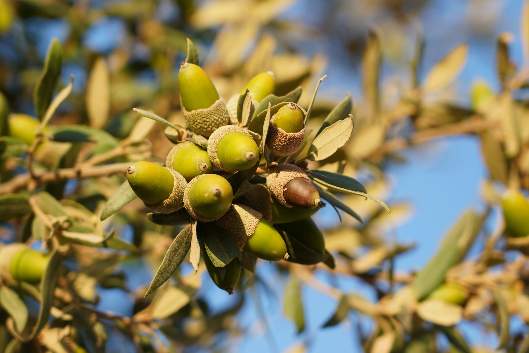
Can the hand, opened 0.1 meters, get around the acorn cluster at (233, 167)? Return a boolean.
true

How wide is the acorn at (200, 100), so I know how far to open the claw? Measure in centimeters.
1.6 centimeters

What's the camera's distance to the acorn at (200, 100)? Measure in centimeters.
27.1 centimeters

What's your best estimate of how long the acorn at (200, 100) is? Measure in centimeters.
3.1 centimeters

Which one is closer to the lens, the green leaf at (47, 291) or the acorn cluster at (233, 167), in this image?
the acorn cluster

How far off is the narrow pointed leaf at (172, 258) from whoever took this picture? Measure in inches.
9.8 inches

